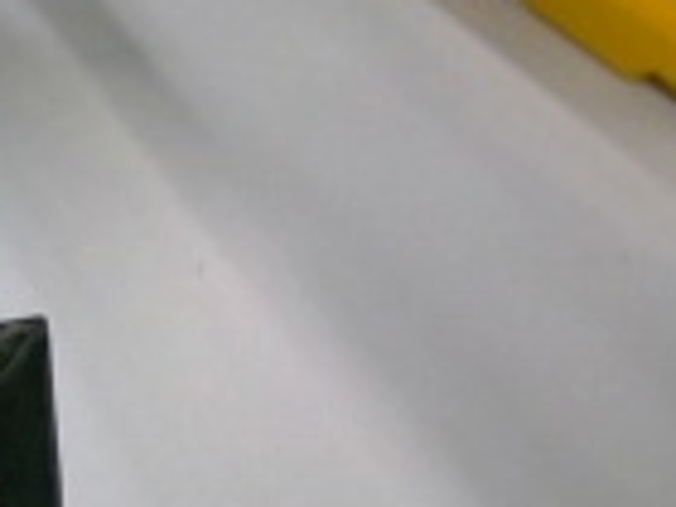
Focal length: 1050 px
Along the camera's viewing axis, the spot at (200,94) is 31.6cm out.
The distance from the camera to the spot at (412,432) is 22.3cm.
The spot at (465,127) sits 29.3cm from the camera.
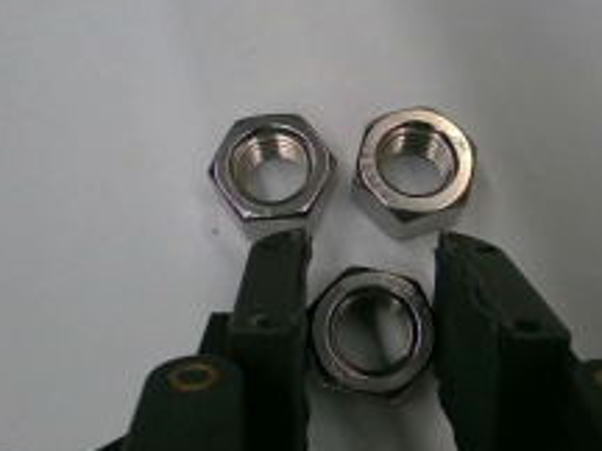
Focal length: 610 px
Along the camera's viewing axis, the spot at (383,232) is 11.5cm out.
The distance from the camera to the spot at (85,293) is 11.3cm.
The spot at (316,176) sits 9.3cm from the camera.
